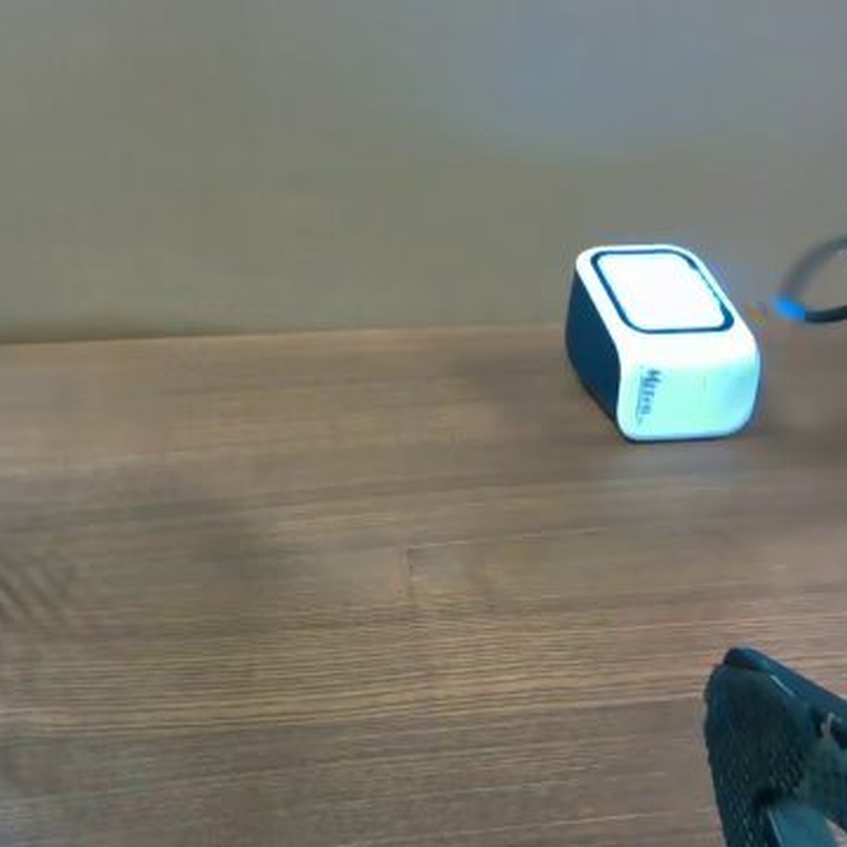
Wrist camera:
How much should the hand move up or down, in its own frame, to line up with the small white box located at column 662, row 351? 0.086 m down
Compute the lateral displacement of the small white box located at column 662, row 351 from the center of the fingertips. 0.201 m right
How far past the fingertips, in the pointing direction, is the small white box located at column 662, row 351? 0.351 m
